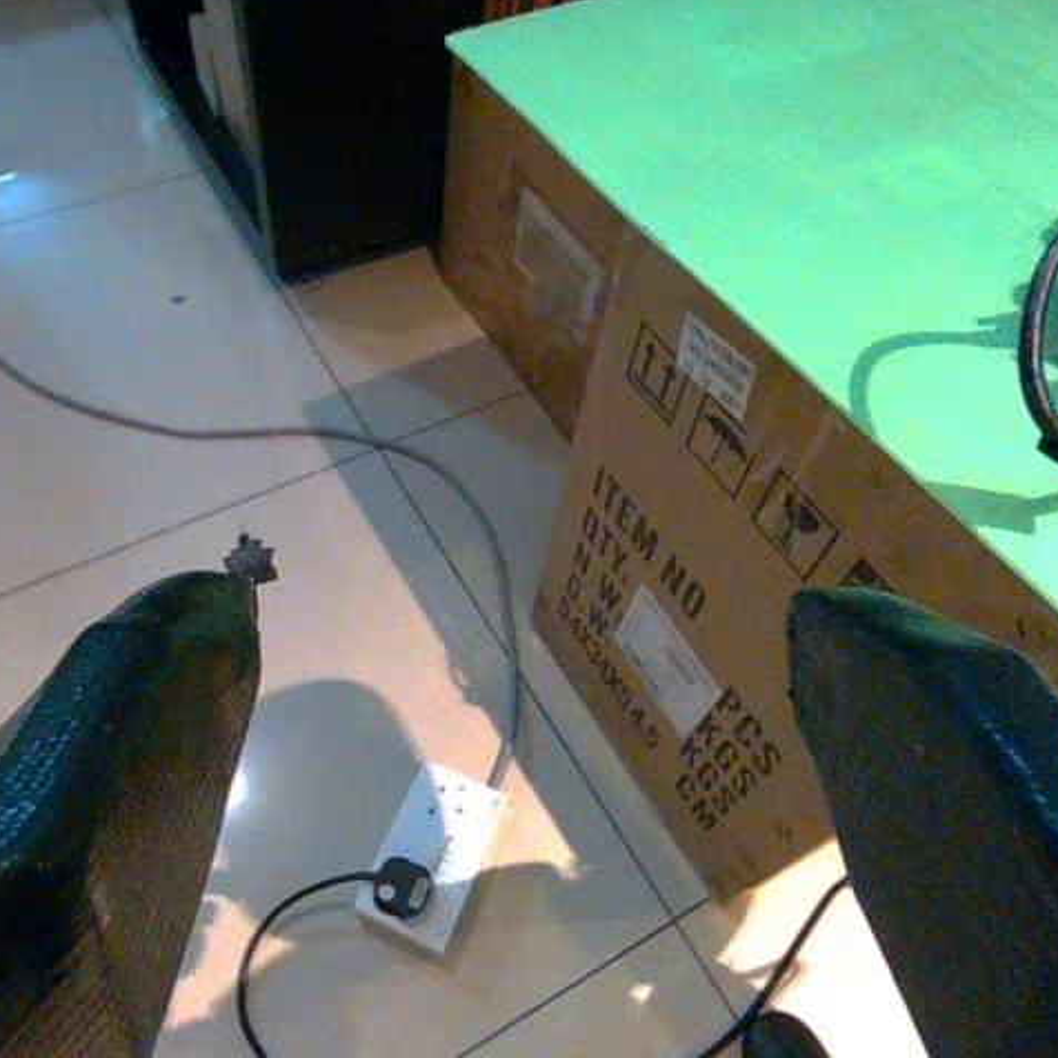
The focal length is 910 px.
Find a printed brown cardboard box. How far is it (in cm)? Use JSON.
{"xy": [723, 490], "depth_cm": 51.2}
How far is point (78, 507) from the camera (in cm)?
87.5
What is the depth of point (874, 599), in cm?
9.2
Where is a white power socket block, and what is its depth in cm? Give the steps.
Position in the image: (447, 823)
Opposite edges: (389, 836), (476, 876)
Apparent span = √((476 - 389)² + (876 - 836)²) = 96 px
True span ≈ 7.5 cm
Distance = focal length × true span / apparent span = 910 × 7.5 / 96 = 71.1 cm
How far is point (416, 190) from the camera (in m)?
1.008
